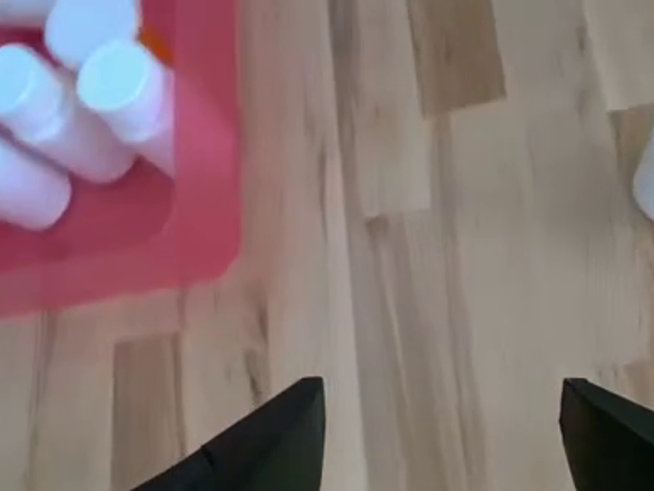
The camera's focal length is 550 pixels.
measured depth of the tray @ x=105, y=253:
22.0 cm
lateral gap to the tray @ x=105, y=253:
13.0 cm left
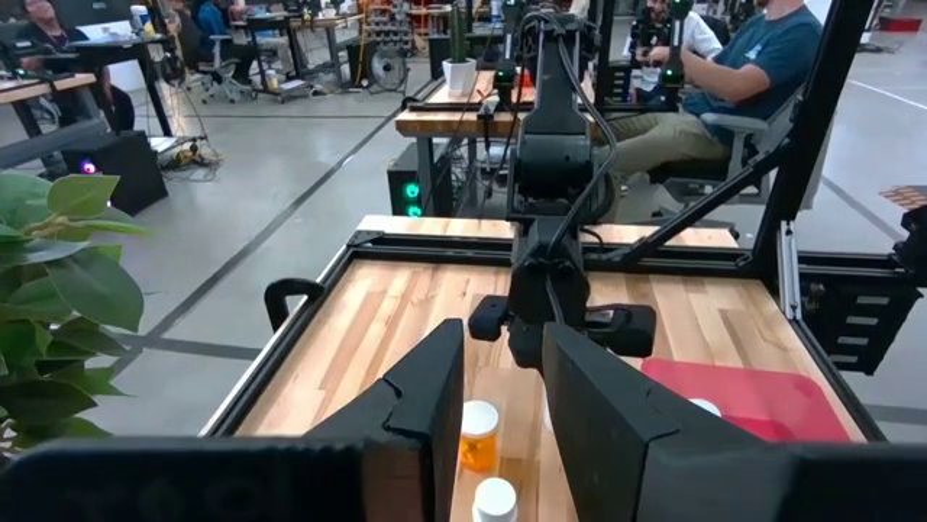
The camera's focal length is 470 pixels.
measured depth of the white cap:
40.5 cm
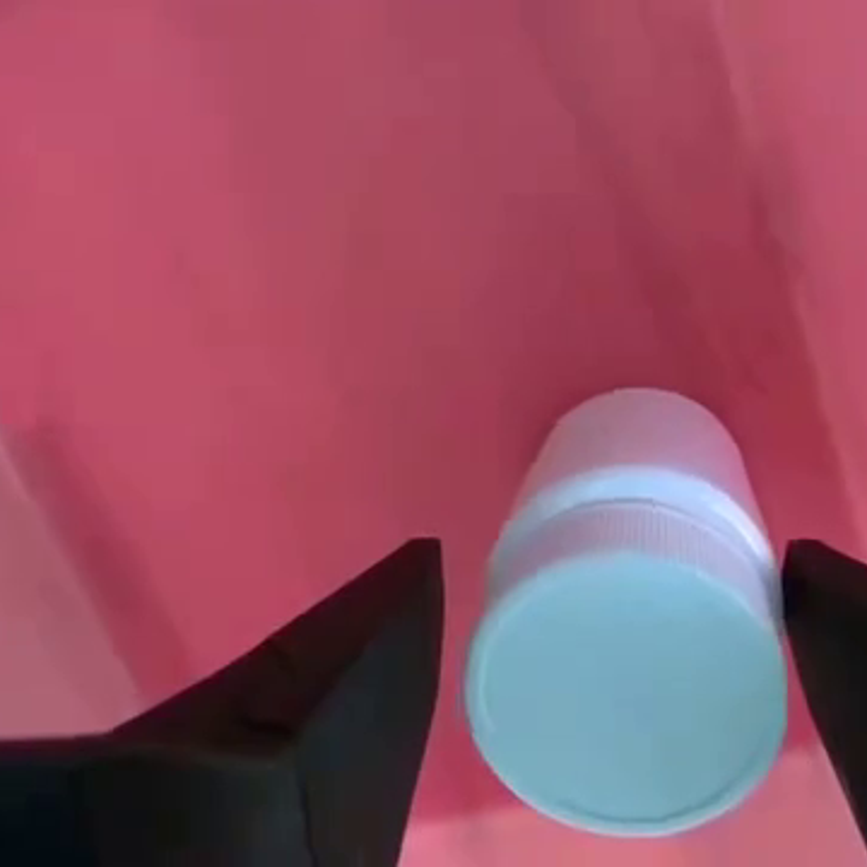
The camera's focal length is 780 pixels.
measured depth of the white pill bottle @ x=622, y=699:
8.8 cm
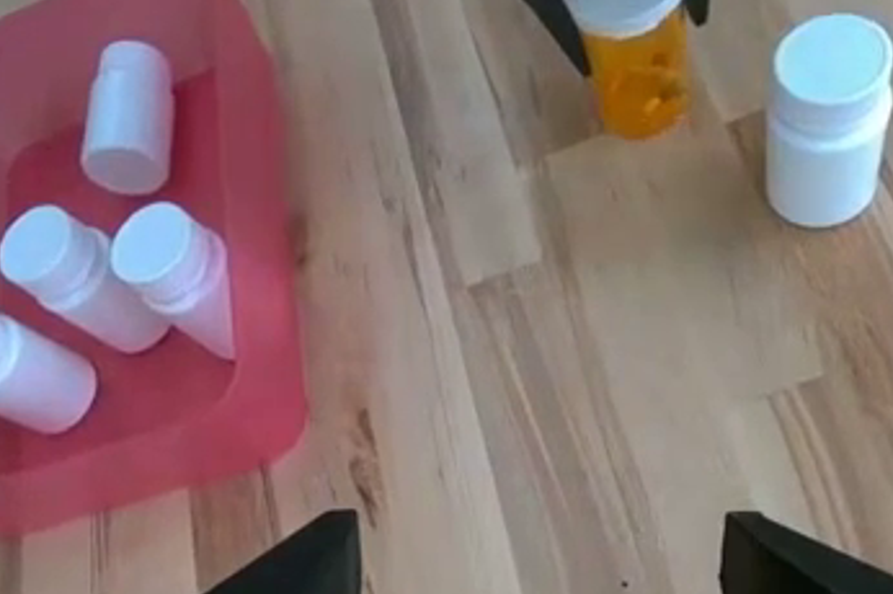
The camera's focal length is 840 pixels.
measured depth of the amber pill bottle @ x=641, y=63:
31.3 cm
